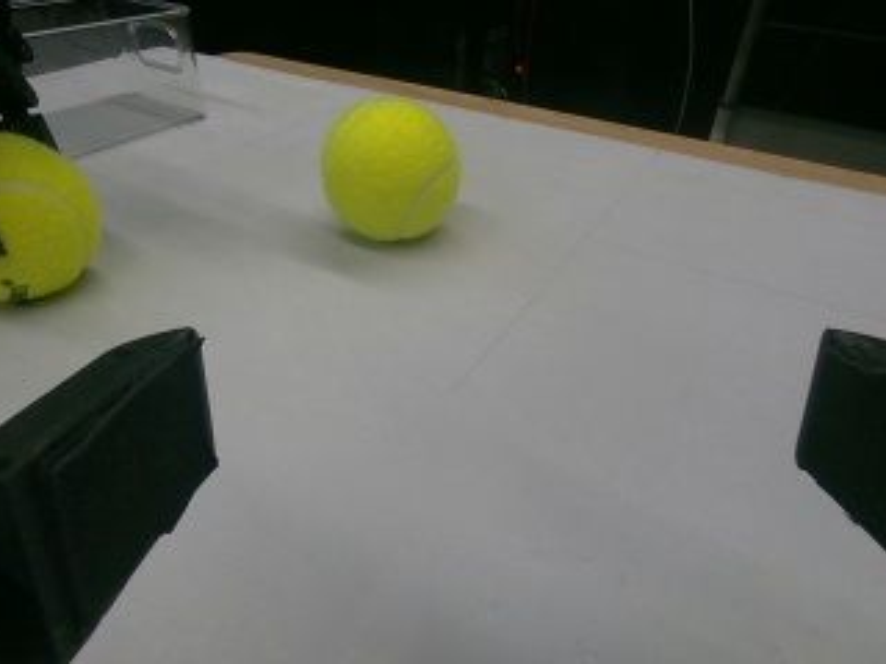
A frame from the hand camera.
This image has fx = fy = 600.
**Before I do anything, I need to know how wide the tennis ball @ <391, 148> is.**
About 62 millimeters

